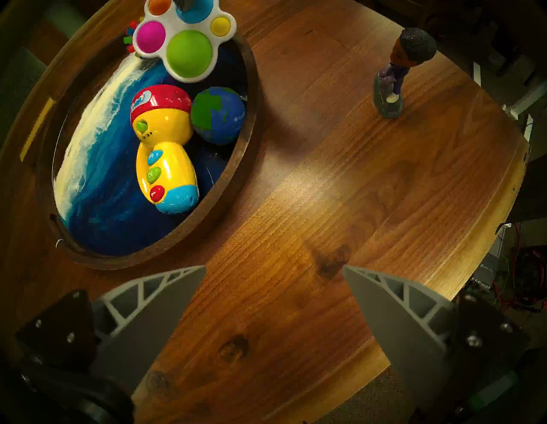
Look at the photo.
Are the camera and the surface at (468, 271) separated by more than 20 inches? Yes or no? No
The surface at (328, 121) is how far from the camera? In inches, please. 10.6 inches, roughly.
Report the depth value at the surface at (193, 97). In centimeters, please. Estimated at 28.6 centimeters.
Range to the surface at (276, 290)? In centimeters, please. Approximately 25.1 centimeters.
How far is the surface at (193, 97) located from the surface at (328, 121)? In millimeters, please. Approximately 198 millimeters.
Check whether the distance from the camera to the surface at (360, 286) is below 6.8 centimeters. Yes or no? No
